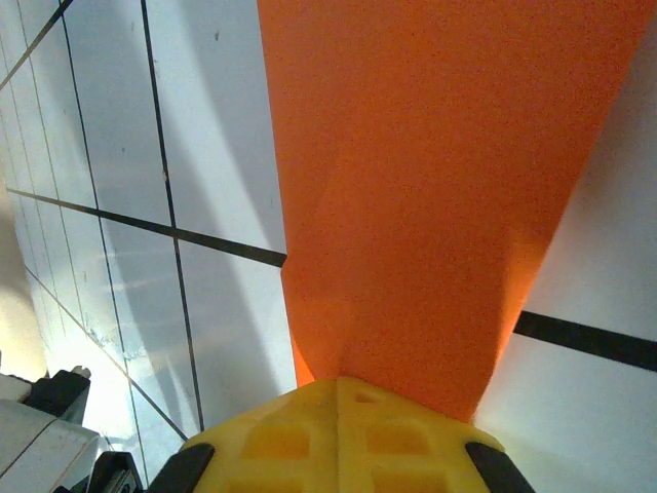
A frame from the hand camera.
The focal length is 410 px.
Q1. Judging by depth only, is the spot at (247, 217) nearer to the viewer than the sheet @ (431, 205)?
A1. No.

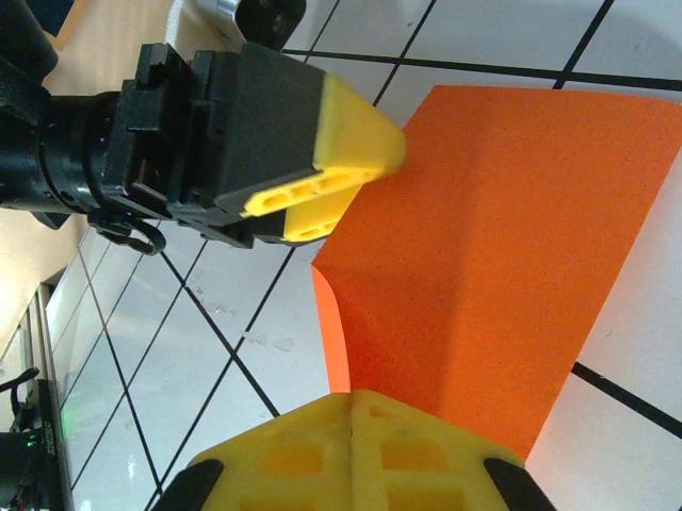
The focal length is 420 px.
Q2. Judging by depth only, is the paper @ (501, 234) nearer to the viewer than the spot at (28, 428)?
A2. Yes.

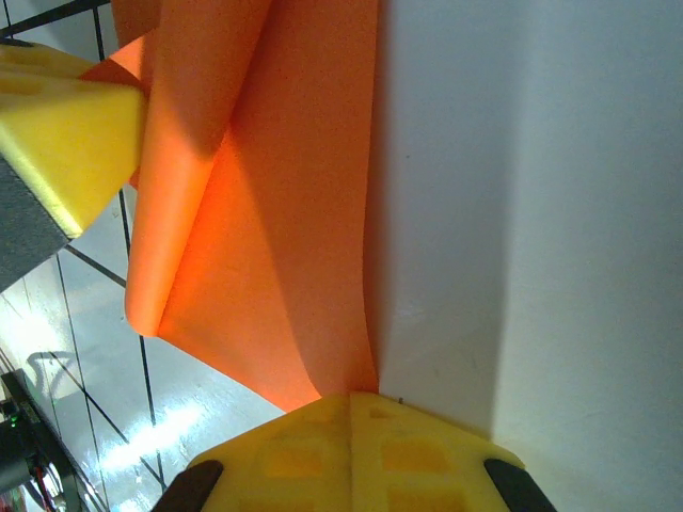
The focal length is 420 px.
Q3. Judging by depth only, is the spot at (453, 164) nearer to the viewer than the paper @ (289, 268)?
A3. Yes.

